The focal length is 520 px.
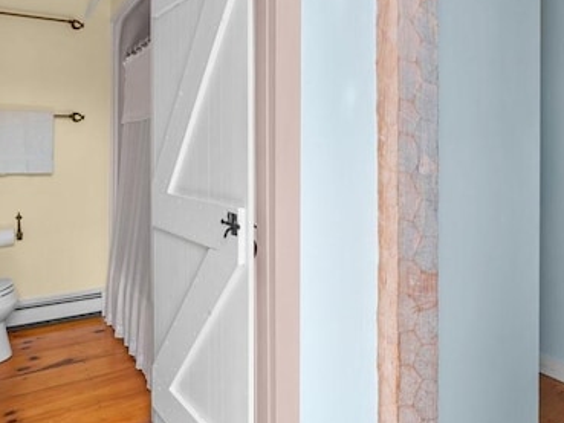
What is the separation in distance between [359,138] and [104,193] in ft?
9.25

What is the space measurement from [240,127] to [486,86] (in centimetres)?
77

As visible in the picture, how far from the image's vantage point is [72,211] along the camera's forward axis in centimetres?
366

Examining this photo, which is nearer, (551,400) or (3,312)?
(551,400)

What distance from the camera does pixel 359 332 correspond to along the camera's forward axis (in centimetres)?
140

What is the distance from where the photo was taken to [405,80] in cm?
129

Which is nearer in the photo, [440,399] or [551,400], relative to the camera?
[440,399]

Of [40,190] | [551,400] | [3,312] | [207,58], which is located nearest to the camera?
[207,58]

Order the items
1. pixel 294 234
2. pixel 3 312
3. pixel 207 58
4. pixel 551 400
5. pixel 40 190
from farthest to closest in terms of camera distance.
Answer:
1. pixel 40 190
2. pixel 3 312
3. pixel 551 400
4. pixel 207 58
5. pixel 294 234

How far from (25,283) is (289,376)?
273 centimetres

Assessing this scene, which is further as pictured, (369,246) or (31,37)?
(31,37)

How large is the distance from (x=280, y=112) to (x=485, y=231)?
2.49 ft

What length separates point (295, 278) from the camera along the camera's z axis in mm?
1335

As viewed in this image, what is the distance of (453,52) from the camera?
1.48 meters

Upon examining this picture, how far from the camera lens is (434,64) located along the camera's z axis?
53.2 inches

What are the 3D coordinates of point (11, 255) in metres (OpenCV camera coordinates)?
(-1.73, 0.28, 3.47)

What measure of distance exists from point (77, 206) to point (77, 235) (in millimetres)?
200

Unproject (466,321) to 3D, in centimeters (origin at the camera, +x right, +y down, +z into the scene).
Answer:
(56, 33, 159)

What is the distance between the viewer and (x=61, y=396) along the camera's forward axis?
2.58m

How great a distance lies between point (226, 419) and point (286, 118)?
3.05 ft

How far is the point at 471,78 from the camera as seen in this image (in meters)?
1.54

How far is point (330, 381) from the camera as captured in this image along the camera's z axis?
54.0 inches

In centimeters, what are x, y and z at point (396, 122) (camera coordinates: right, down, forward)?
(29, -22, 129)
